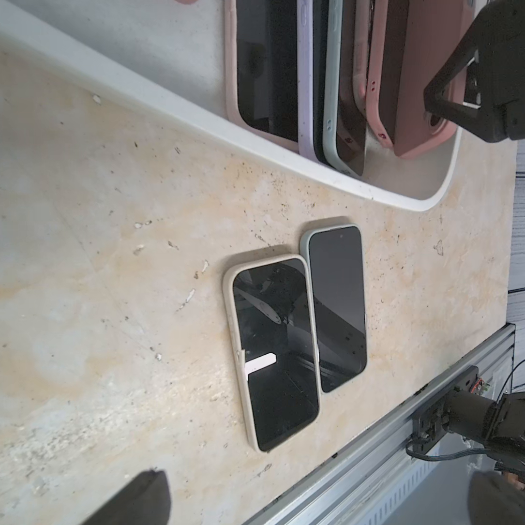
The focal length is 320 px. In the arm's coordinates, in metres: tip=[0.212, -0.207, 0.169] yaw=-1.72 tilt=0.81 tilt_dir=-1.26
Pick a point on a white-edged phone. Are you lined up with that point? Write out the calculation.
White-edged phone: at (266, 288)
Where the gripper would land if it went straight down: (142, 354)
Error right in the picture ≈ 0.087 m
Error up in the picture ≈ 0.033 m
Picture right, in the arm's axes = (cos(yaw), sin(yaw)) = (cos(-1.72), sin(-1.72)) = (-0.149, -0.989)
Picture up, in the arm's axes = (-sin(yaw), cos(yaw)) = (0.989, -0.149)
Move = error right * picture right + error up * picture up = 0.087 * (-0.149, -0.989) + 0.033 * (0.989, -0.149) = (0.020, -0.091) m
Goal = tip + move = (0.212, -0.207) + (0.020, -0.091) = (0.232, -0.298) m
Length of the move = sqrt(0.020^2 + (-0.091)^2) = 0.093 m
Lined up (within 0.02 m)? 0.093 >= 0.02, so no
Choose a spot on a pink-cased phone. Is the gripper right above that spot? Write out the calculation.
Pink-cased phone: at (228, 40)
Where the gripper would land if it went straight down: (142, 354)
Error right in the picture ≈ 0.061 m
Error up in the picture ≈ 0.188 m
Picture right, in the arm's axes = (cos(yaw), sin(yaw)) = (cos(-1.72), sin(-1.72)) = (-0.149, -0.989)
Picture up, in the arm's axes = (-sin(yaw), cos(yaw)) = (0.989, -0.149)
Move = error right * picture right + error up * picture up = 0.061 * (-0.149, -0.989) + 0.188 * (0.989, -0.149) = (0.177, -0.088) m
Goal = tip + move = (0.212, -0.207) + (0.177, -0.088) = (0.389, -0.295) m
Length of the move = sqrt(0.177^2 + (-0.088)^2) = 0.198 m
Lined up (within 0.02 m)? 0.198 >= 0.02, so no
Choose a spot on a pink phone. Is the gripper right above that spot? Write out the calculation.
Pink phone: at (389, 14)
Where the gripper would land if it went straight down: (142, 354)
Error right in the picture ≈ 0.176 m
Error up in the picture ≈ 0.230 m
Picture right, in the arm's axes = (cos(yaw), sin(yaw)) = (cos(-1.72), sin(-1.72)) = (-0.149, -0.989)
Picture up, in the arm's axes = (-sin(yaw), cos(yaw)) = (0.989, -0.149)
Move = error right * picture right + error up * picture up = 0.176 * (-0.149, -0.989) + 0.230 * (0.989, -0.149) = (0.201, -0.208) m
Goal = tip + move = (0.212, -0.207) + (0.201, -0.208) = (0.413, -0.415) m
Length of the move = sqrt(0.201^2 + (-0.208)^2) = 0.289 m
Lined up (within 0.02 m)? 0.289 >= 0.02, so no
